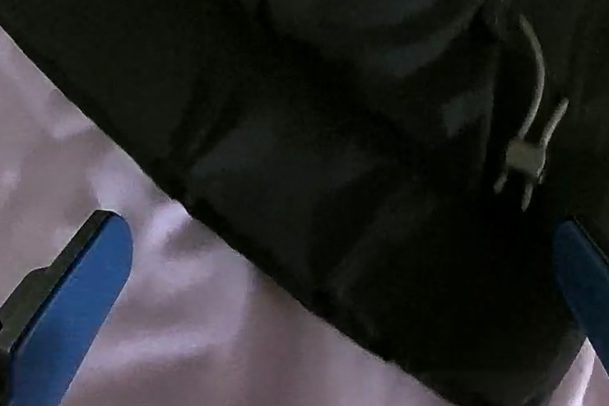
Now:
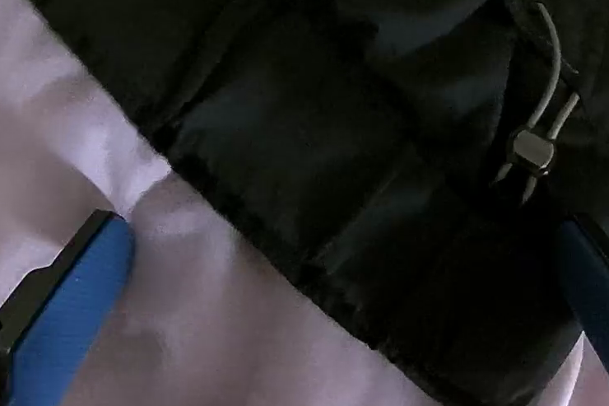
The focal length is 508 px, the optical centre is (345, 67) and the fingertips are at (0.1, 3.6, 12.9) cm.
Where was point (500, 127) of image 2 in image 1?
[491, 141]
